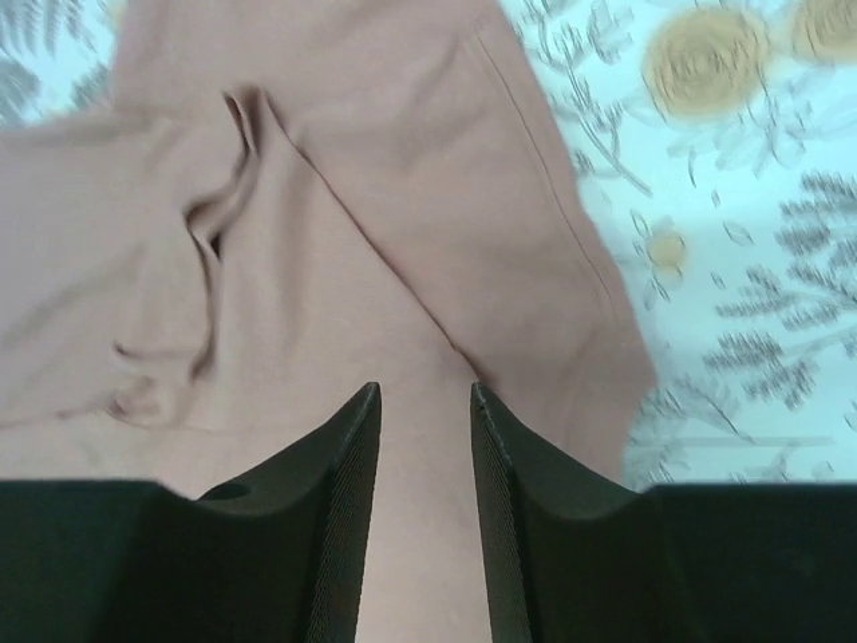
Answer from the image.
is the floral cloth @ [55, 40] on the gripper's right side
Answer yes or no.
No.
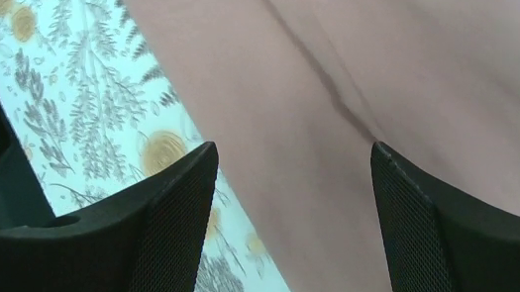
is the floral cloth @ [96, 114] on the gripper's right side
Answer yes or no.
No.
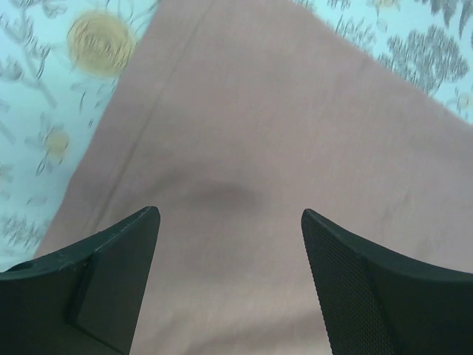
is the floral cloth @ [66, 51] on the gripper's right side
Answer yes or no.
No.
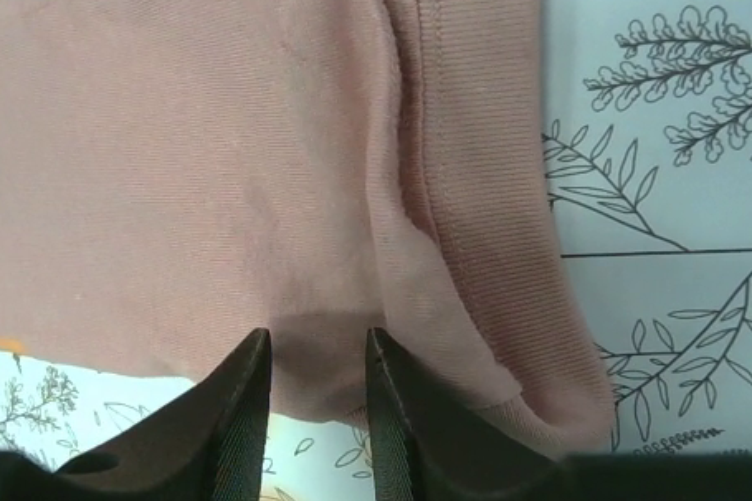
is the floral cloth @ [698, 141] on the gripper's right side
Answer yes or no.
Yes.
